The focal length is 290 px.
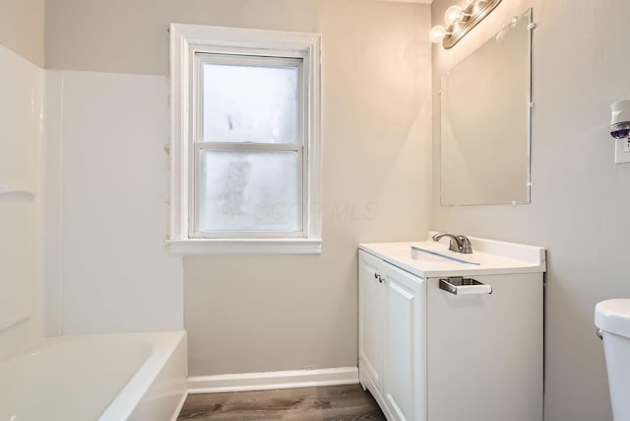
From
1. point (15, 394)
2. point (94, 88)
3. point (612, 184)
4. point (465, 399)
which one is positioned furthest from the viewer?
point (94, 88)

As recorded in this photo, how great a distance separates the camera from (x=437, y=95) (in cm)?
183

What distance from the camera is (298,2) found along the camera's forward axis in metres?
1.77

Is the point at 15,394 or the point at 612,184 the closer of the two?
the point at 612,184

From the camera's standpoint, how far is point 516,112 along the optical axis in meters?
1.26

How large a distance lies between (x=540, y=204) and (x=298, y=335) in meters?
1.42

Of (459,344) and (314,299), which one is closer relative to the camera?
(459,344)

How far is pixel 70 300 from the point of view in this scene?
165cm

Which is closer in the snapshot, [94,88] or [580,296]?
[580,296]

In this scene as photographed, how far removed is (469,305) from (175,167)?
1627 millimetres

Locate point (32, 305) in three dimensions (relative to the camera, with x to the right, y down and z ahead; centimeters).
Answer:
(-151, 51, 157)

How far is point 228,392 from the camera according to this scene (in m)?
1.72

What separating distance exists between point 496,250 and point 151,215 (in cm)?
184

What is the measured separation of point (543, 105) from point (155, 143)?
6.26 ft

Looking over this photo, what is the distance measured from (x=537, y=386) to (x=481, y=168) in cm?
96

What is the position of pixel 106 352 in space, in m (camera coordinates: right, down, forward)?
(-1.10, 0.75, 1.54)

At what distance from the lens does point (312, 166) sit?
1.79 metres

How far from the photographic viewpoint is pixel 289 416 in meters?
1.52

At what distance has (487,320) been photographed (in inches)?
43.0

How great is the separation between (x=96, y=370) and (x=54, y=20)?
192 cm

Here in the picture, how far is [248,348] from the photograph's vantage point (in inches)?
69.5

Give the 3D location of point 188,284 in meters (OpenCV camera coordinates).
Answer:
(-0.75, 0.44, 1.73)

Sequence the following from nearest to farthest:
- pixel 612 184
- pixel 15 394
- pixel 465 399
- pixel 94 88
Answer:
1. pixel 612 184
2. pixel 465 399
3. pixel 15 394
4. pixel 94 88
